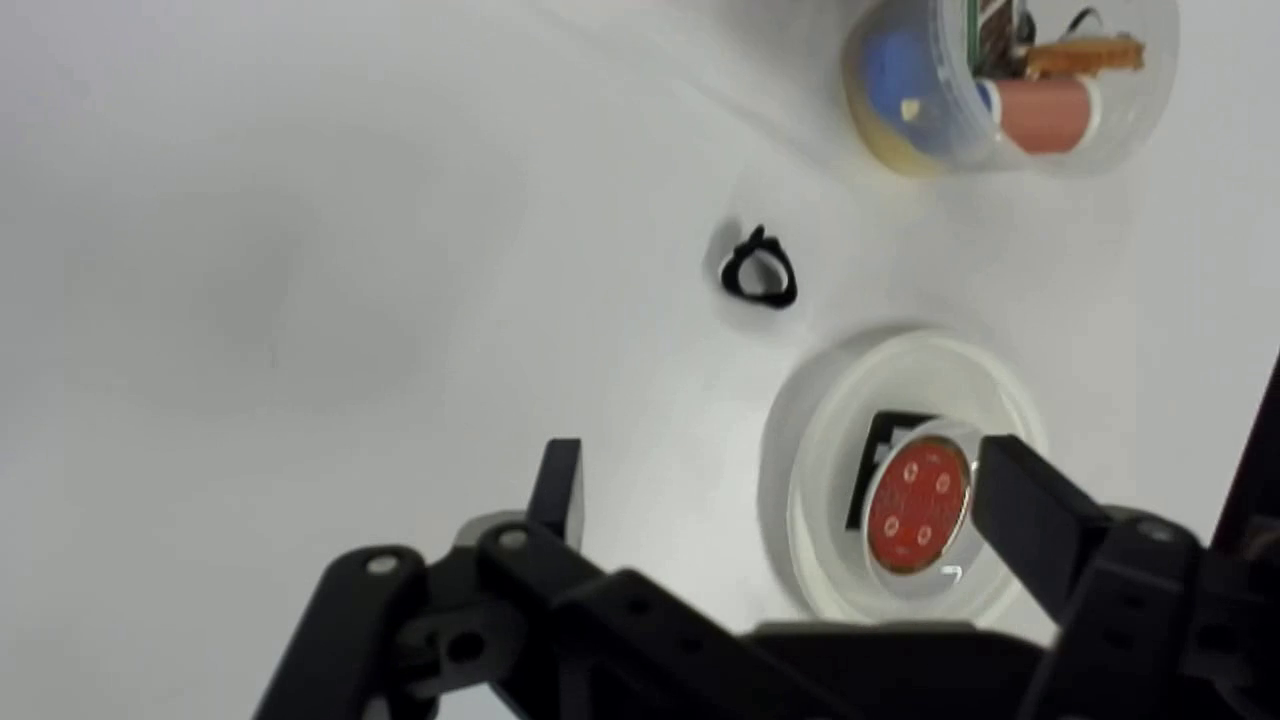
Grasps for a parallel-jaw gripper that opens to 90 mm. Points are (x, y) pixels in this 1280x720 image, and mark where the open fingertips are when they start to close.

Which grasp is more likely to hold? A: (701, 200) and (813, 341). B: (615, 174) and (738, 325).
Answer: A

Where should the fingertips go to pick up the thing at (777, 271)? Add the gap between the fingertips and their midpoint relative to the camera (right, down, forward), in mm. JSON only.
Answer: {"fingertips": [[748, 201], [761, 335]], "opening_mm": 56, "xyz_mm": [47, -40, 308]}

